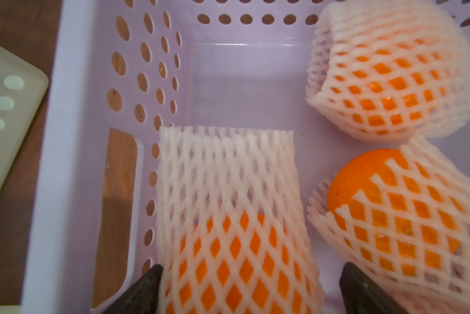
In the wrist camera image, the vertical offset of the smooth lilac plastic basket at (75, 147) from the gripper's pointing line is 6.4 centimetres up.
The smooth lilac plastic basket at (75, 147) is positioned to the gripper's left.
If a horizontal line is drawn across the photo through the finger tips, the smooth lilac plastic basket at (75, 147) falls above it.
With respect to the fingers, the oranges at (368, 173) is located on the right.
